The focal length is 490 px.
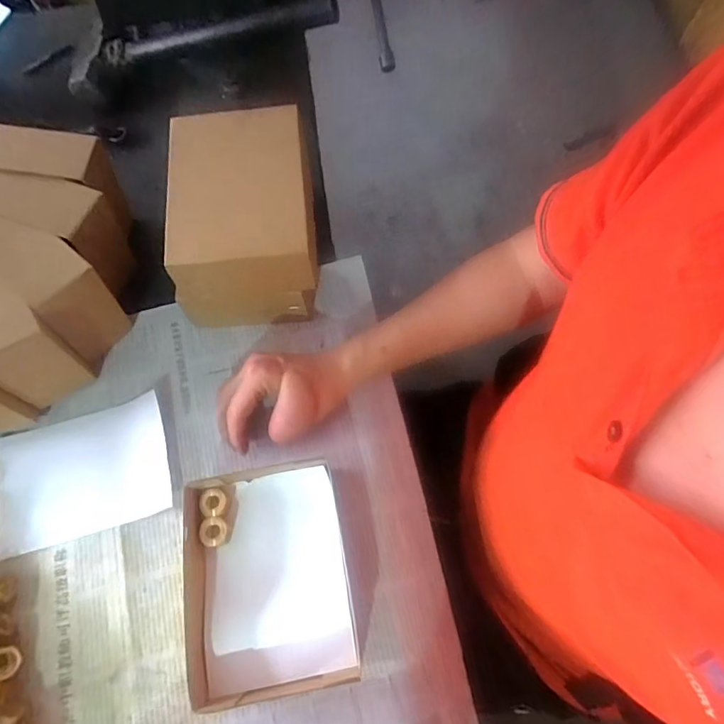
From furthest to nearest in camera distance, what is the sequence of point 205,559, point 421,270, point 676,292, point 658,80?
1. point 658,80
2. point 421,270
3. point 205,559
4. point 676,292

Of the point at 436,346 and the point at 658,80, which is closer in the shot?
the point at 436,346

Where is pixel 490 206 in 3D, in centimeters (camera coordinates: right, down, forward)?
(36.9, -44.6, 139.7)

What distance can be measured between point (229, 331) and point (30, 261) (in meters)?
0.174

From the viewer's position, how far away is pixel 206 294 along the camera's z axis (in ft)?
1.414

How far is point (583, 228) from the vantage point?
1.136 ft

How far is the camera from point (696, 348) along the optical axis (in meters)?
0.208

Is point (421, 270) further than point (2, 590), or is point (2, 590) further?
point (421, 270)

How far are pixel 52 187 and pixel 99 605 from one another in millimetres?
353

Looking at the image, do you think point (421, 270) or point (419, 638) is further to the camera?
point (421, 270)

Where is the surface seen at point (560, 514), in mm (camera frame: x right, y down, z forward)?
(135, 104, 333)

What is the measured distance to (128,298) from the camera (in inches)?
19.15

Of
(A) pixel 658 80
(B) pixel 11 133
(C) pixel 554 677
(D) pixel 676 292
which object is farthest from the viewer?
(A) pixel 658 80

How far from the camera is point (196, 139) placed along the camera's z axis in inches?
17.18

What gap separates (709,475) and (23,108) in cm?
71.4

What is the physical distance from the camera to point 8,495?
1.406 ft

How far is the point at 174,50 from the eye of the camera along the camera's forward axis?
1.850 ft

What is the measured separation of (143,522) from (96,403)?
0.413 feet

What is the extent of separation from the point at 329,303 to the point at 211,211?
0.499 ft

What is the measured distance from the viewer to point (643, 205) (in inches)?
10.87

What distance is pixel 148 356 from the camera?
0.483 m

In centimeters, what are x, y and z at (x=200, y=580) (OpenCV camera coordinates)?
(-12.4, 16.8, 37.3)

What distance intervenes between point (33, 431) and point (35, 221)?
0.619ft
